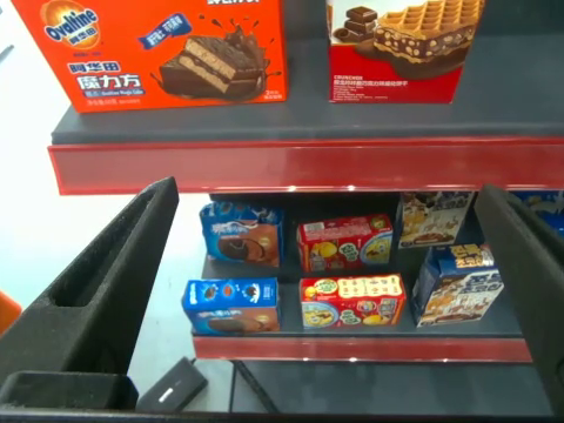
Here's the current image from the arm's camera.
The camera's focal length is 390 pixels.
pixel (86, 322) distance to camera: 7.8 cm
pixel (438, 209) camera distance: 59.6 cm
distance camera to pixel (148, 227): 10.6 cm
camera depth of pixel (331, 186): 29.3 cm
pixel (334, 178) to pixel (217, 113) dist: 10.2 cm
camera range to pixel (388, 66): 27.3 cm
